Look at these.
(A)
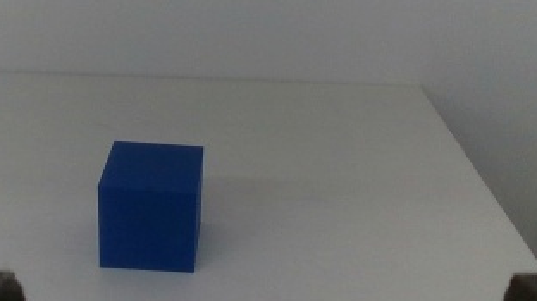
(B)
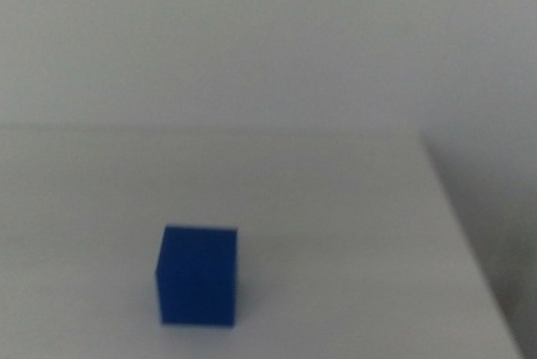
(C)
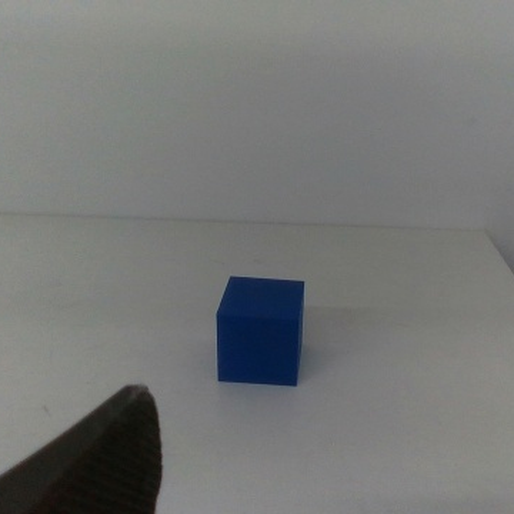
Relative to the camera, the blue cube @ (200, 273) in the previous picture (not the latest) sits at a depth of 42 centimeters.
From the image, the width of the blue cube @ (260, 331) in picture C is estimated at 5 centimeters.
